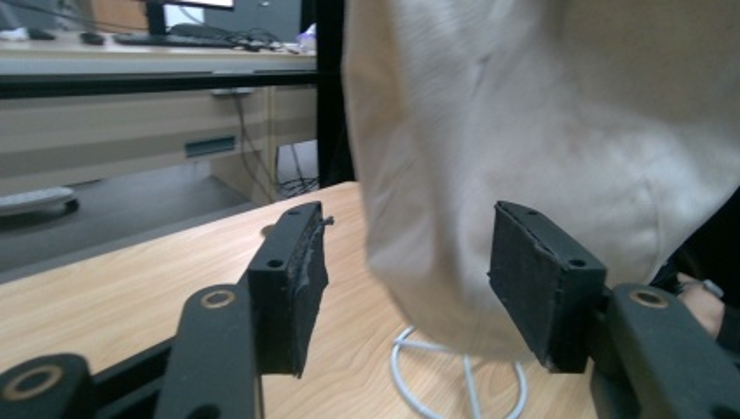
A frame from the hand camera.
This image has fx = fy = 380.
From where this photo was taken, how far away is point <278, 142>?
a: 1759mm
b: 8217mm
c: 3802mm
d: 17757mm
a
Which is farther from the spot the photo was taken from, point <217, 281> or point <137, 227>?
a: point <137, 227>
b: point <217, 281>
a
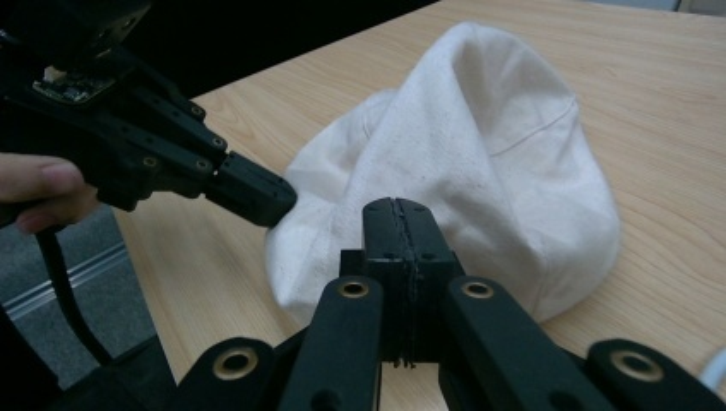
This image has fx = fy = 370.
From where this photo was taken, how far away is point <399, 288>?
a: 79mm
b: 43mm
a
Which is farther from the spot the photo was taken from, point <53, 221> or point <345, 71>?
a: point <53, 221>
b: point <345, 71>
b
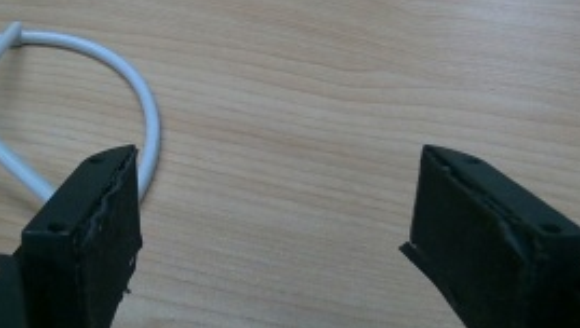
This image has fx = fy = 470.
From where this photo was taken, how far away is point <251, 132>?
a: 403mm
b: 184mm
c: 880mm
b
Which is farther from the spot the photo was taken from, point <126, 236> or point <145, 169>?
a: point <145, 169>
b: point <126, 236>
a
